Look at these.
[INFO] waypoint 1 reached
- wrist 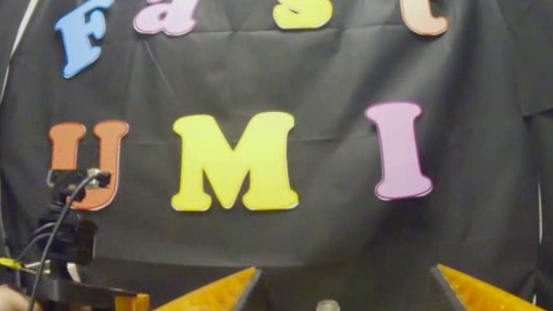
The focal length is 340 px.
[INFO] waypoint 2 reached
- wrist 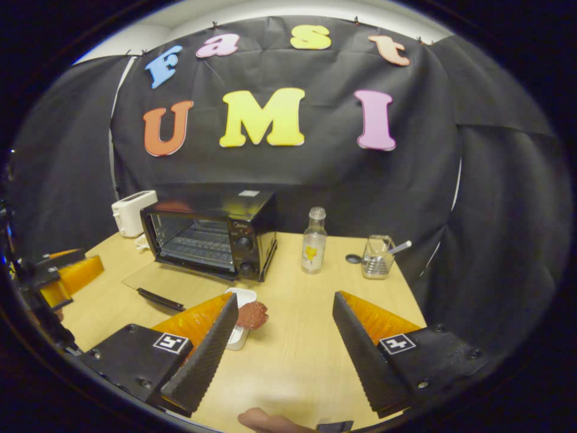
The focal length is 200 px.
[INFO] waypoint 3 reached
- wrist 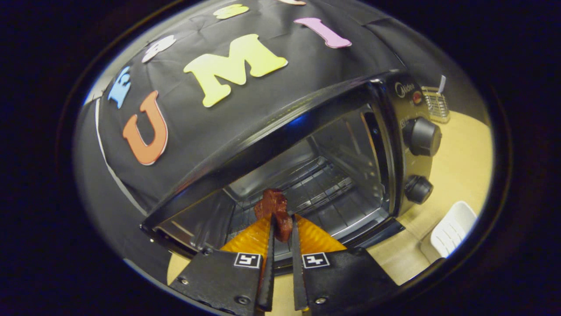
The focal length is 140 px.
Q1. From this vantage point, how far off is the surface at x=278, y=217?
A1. Around 12.2 centimetres

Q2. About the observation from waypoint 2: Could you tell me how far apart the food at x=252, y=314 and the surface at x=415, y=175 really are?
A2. Around 81.4 centimetres

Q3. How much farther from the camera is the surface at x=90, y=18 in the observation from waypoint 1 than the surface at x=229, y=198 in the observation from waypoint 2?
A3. 45.0 centimetres

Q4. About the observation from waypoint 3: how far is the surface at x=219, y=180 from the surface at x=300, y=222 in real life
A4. Around 8.2 centimetres

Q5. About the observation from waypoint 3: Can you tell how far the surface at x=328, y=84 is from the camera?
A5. Around 43.5 centimetres

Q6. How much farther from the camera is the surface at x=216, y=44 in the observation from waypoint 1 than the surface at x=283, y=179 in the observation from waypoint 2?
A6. 20.3 centimetres

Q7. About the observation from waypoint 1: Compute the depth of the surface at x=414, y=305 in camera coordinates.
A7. Around 79.3 centimetres

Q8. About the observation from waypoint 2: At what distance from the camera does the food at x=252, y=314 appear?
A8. Around 26.9 centimetres

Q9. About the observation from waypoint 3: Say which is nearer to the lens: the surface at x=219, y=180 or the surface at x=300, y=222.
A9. The surface at x=219, y=180

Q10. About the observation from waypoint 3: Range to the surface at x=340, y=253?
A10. Around 6.1 centimetres

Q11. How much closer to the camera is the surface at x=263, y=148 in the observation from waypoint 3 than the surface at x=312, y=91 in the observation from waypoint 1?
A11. 84.2 centimetres

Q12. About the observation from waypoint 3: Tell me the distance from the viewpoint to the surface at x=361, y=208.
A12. Around 16.2 centimetres

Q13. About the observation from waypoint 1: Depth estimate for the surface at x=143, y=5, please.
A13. Around 98.7 centimetres

